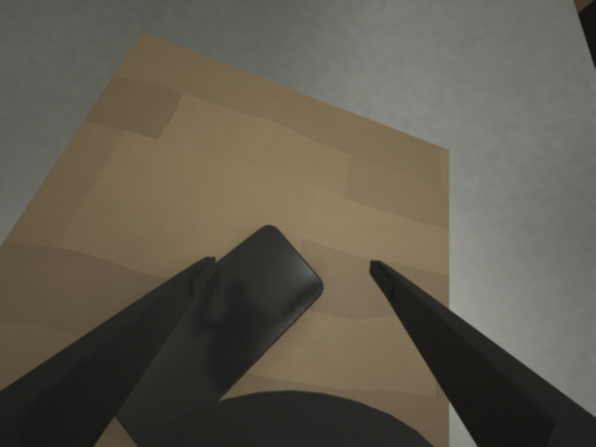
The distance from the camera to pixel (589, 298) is 28.2 cm.
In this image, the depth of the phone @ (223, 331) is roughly 17.3 cm.
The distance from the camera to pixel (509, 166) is 31.5 cm.
